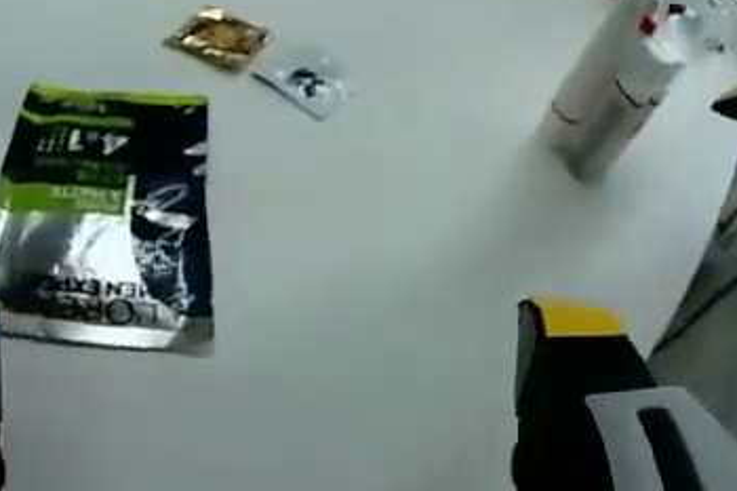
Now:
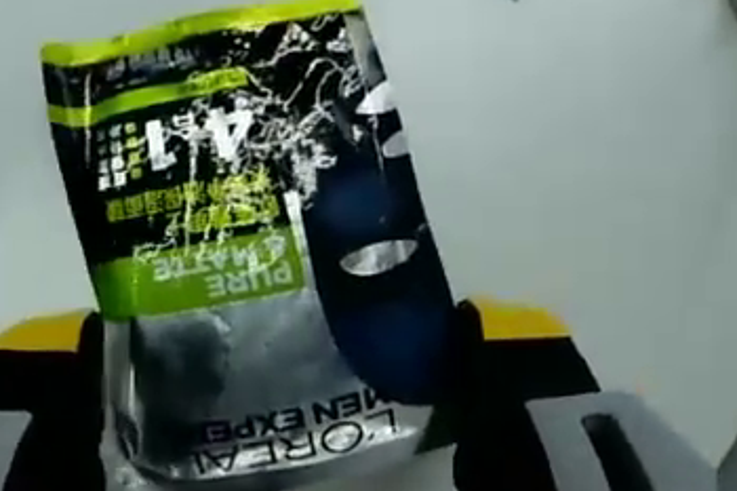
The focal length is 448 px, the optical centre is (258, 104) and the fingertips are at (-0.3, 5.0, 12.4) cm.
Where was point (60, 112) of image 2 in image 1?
[27, 112]
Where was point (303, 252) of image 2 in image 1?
[128, 202]
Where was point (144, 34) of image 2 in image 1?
[88, 93]
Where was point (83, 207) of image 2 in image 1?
[21, 155]
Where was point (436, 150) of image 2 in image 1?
[223, 181]
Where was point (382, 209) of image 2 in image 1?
[179, 196]
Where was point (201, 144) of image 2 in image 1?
[96, 145]
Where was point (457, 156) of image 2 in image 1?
[236, 188]
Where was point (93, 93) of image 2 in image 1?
[50, 110]
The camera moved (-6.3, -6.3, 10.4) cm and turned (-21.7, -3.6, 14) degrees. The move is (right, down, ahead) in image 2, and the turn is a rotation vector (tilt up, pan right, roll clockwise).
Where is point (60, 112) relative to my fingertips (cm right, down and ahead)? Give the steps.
Same point in image 1: (27, 112)
Lens distortion: noticeable, but triangulation still works here
With the camera's turn undone = (27, 112) rotated by (21.7, 3.6, -14) degrees = (41, -5)
Parallax in y = -5 − 112 = -117 px
Pixels from centre = -5 − 104 = -109 px
Depth = (focal length × move down − pixels from centre × move ahead) ÷ parallax = (448 × (-6.3) − (-109) × 10.4) ÷ (-117) = (-2822.4 − (-1133.6)) ÷ (-117) = -1688.8 ÷ (-117) = 14.4 cm
Right of the camera ≈ -6.9 cm
Down from the camera ≈ 0.3 cm
Offset = (right, down, depth) − fingertips = (-6.9, 0.3, 14.4) − (-0.3, 5.0, 12.4) = (-6.6, -4.7, 2.0) cm
Between the fingers? no
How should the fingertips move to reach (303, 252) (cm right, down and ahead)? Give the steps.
Same point in image 1: (128, 202)
Lens distortion: small
With the camera's turn undone = (128, 202) rotated by (21.7, 3.6, -14) degrees = (167, 56)
Parallax in y = 56 − 252 = -196 px
Pixels from centre = 56 − 104 = -48 px
Depth = (focal length × move down − pixels from centre × move ahead) ÷ parallax = (448 × (-6.3) − (-48) × 10.4) ÷ (-196) = (-2822.4 − (-499.2)) ÷ (-196) = -2323.2 ÷ (-196) = 11.9 cm
Right of the camera = (x − centre x) × depth ÷ focal length = (303 − 258) × 11.9 ÷ 448 = 1.2 cm
Down from the camera = (y − centre y) × depth ÷ focal length = (252 − 104) × 11.9 ÷ 448 = 3.9 cm
Offset = (right, down, depth) − fingertips = (1.2, 3.9, 11.9) − (-0.3, 5.0, 12.4) = (1.5, -1.1, -0.5) cm
Between the fingers? yes
